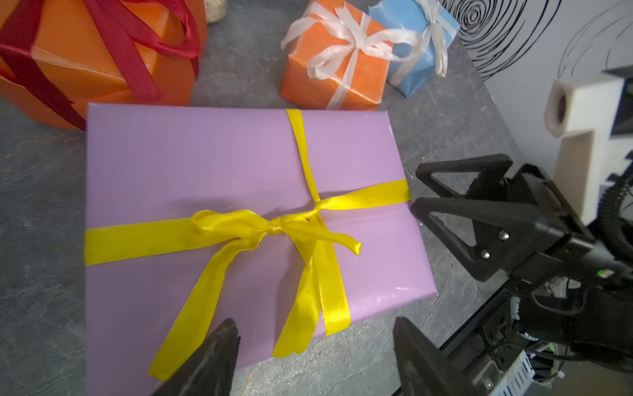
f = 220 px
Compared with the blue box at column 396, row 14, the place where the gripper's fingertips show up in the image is lower.
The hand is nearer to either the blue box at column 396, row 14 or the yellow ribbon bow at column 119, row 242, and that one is the yellow ribbon bow.
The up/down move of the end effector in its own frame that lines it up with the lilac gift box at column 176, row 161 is 1.7 inches up.
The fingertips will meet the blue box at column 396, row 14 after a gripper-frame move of 5.1 inches right, 6.9 inches up and 14.7 inches forward.
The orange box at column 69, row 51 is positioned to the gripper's left.
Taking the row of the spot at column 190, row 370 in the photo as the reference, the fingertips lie above it.
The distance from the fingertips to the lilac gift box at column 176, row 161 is 5.1 inches.
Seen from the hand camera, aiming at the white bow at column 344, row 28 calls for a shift up.
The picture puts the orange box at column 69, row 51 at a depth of 6.4 inches.
